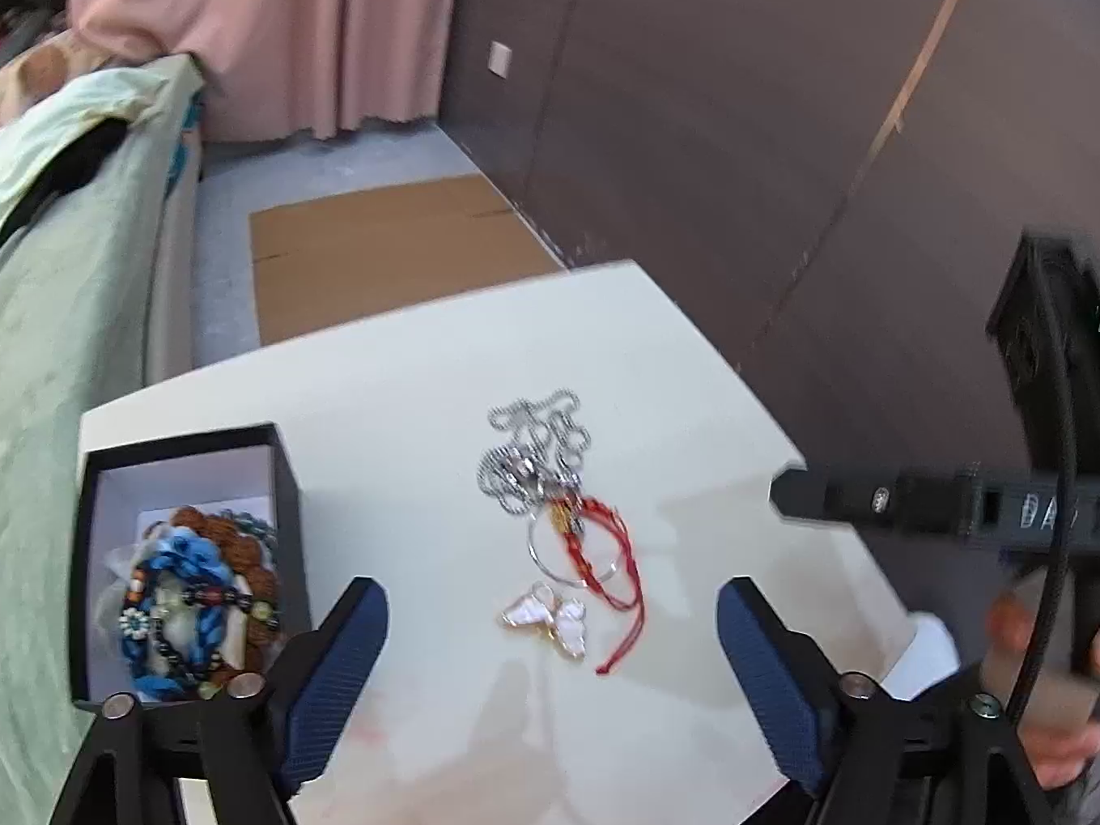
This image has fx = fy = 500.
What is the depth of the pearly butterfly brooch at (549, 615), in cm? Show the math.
Physical size ≈ 3.6 cm
Edges: (517, 599), (584, 633)
Apparent size = √((584 − 517)² + (633 − 599)²) = 75 px
Depth = focal length × physical size / apparent size = 500 × 3.6 / 75 = 24.0 cm
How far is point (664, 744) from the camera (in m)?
0.203
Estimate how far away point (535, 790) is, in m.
0.182
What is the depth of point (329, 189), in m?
1.170
